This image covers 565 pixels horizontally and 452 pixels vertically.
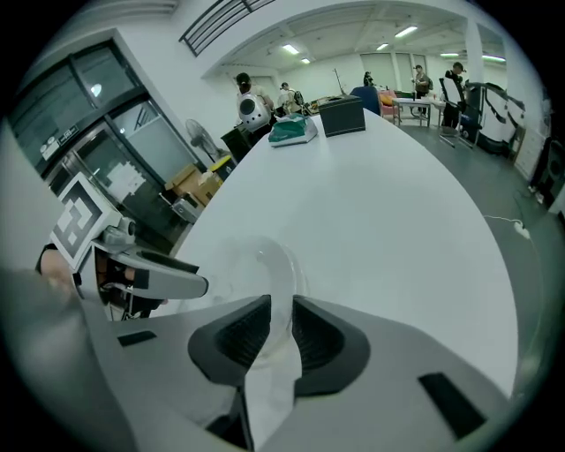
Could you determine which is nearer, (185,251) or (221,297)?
(221,297)

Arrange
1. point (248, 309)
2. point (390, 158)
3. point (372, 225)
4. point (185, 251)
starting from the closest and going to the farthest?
1. point (248, 309)
2. point (372, 225)
3. point (390, 158)
4. point (185, 251)

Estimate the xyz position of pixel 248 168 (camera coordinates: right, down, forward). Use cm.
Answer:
(-11.6, -21.5, 42.7)

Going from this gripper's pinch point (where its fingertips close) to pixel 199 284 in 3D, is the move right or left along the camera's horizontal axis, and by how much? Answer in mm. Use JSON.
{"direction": "left", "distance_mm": 83}

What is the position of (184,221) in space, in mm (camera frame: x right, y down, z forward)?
(-1814, -176, 2161)

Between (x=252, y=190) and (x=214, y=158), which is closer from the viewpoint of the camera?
(x=252, y=190)

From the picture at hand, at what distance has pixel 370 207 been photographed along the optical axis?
15.3 cm

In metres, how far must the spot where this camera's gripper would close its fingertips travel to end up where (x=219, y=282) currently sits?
0.09

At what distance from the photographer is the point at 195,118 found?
181.3 cm

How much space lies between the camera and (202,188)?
172.6 centimetres

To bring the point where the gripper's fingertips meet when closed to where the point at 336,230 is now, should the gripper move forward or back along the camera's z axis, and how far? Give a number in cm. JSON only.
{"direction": "forward", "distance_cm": 4.8}

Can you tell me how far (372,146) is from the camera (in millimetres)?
235

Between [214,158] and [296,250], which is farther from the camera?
[214,158]

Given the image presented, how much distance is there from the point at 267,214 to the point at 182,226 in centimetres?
262.4

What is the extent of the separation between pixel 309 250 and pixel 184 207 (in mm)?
1987

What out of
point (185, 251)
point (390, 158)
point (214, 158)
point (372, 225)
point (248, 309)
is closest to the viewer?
point (248, 309)

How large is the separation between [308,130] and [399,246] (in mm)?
401

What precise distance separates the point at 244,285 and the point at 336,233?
126 mm

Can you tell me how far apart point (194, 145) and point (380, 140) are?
2784 mm

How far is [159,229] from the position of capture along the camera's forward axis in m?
1.79

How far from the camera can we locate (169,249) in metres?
1.93

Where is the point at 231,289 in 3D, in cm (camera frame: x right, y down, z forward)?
(-6.1, 7.1, 14.8)

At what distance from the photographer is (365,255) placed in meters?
0.12

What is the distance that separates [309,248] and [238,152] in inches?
112.07

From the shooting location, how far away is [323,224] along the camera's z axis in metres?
0.17

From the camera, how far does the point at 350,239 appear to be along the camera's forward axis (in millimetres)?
141

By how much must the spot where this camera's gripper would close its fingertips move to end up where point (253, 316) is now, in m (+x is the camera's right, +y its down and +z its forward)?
(-0.012, 0.005, -0.027)
